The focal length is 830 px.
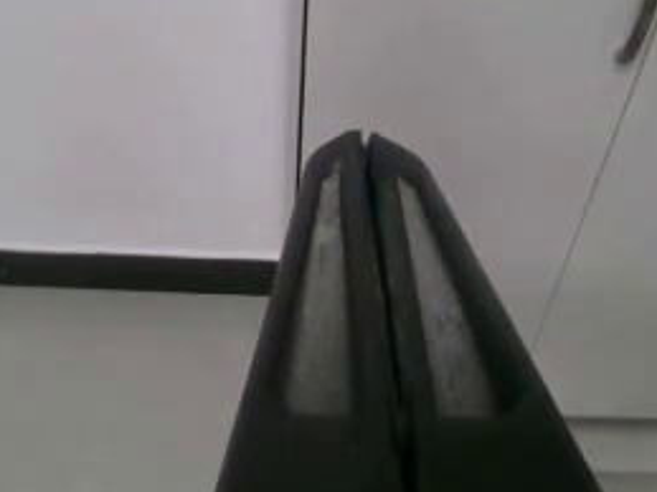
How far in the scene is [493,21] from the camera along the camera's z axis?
0.54 metres

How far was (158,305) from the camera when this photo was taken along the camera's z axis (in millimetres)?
1138

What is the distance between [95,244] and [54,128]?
0.20 metres

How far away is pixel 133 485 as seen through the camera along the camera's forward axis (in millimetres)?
973

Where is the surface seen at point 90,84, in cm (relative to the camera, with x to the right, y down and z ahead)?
(-26.1, -17.7, 89.6)

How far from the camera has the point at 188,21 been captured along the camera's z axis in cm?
83.5

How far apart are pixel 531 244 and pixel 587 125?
135 millimetres

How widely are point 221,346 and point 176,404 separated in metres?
0.10

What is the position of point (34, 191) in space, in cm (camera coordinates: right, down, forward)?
(-36.4, -6.8, 101.6)

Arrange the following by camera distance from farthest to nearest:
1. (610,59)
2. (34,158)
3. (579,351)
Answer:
(34,158) → (579,351) → (610,59)

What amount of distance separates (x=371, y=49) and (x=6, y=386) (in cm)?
72.4

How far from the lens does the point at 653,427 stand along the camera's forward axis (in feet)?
3.44

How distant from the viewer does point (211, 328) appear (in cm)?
111.8

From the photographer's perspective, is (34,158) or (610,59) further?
(34,158)

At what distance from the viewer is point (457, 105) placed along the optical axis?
0.59 m

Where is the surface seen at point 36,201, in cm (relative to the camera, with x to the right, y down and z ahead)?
(-36.5, -5.6, 102.8)

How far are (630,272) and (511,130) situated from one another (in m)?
0.21

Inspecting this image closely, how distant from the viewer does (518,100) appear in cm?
59.0

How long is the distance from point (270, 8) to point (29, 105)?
1.013 feet

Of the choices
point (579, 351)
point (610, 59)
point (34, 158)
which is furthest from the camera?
point (34, 158)

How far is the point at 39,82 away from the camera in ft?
2.92

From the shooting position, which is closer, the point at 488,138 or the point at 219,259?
the point at 488,138
